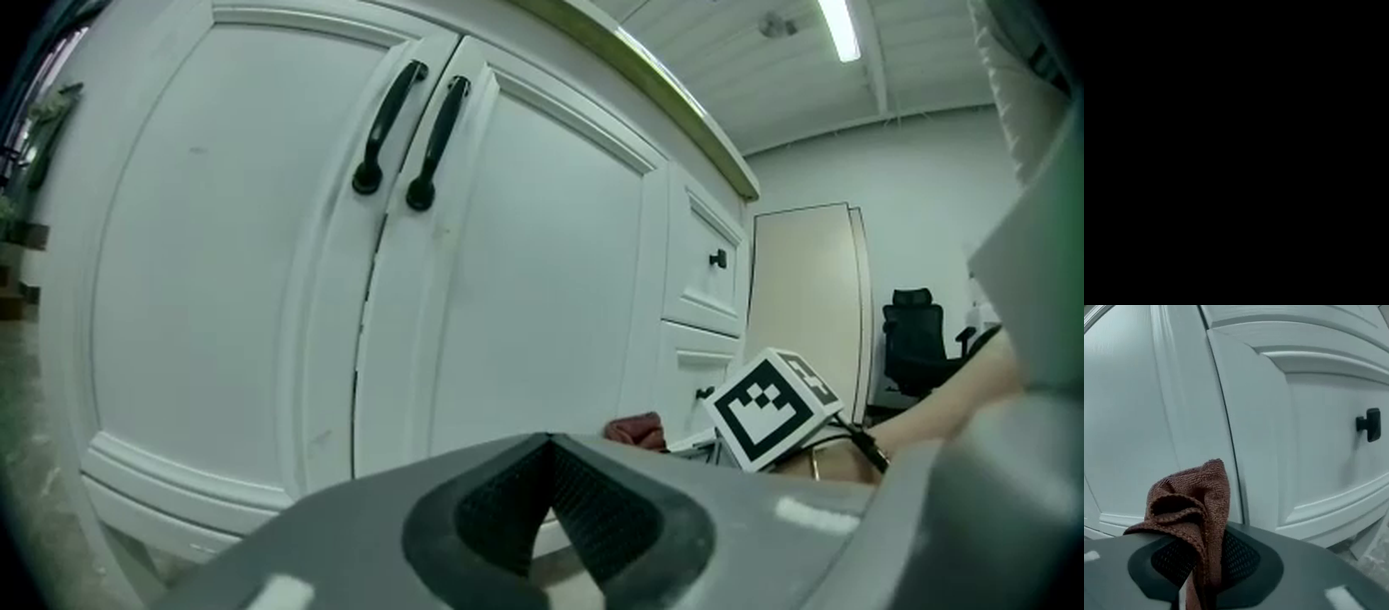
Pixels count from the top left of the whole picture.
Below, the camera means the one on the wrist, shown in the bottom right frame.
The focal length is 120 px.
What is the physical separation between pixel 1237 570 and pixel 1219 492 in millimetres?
62

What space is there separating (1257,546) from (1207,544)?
4.1cm

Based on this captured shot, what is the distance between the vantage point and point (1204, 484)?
0.09m

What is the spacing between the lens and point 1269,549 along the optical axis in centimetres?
5.9

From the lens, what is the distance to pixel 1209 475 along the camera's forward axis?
8.7 cm

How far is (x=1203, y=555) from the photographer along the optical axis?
70mm

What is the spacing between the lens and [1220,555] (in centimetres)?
8.2

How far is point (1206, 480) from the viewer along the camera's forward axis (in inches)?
3.39

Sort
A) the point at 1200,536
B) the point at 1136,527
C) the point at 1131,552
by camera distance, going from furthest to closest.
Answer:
the point at 1200,536
the point at 1136,527
the point at 1131,552

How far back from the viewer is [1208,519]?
7.9 cm

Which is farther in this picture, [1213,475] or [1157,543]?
[1213,475]

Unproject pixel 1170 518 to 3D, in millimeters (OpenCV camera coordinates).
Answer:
(-42, 41, 65)

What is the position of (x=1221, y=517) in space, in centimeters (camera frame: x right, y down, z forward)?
(-1.0, 4.5, 8.3)

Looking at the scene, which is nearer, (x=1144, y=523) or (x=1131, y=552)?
(x=1131, y=552)

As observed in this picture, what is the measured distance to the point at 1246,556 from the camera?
0.07 metres

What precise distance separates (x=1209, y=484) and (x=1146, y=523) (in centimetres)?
5.3

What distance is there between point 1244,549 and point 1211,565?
1.44 inches
